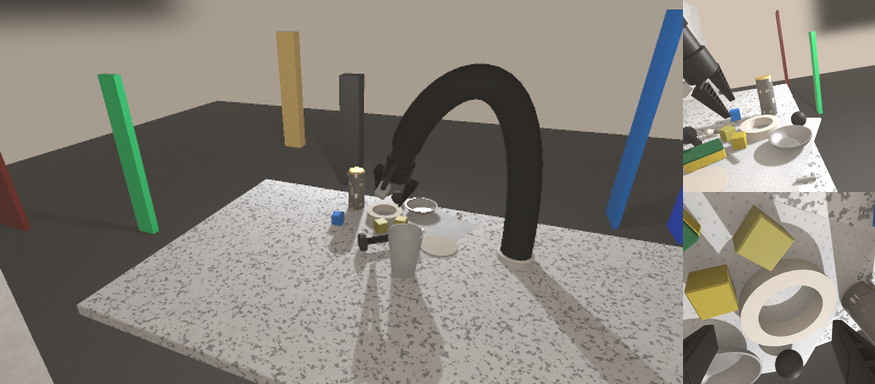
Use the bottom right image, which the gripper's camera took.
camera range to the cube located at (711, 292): 5.4 in
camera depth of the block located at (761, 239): 4.9 in
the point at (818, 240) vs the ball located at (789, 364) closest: The point at (818, 240)
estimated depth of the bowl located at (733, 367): 9.9 in
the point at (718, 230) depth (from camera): 5.7 in
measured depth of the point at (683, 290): 6.5 in
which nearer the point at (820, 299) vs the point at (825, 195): The point at (825, 195)
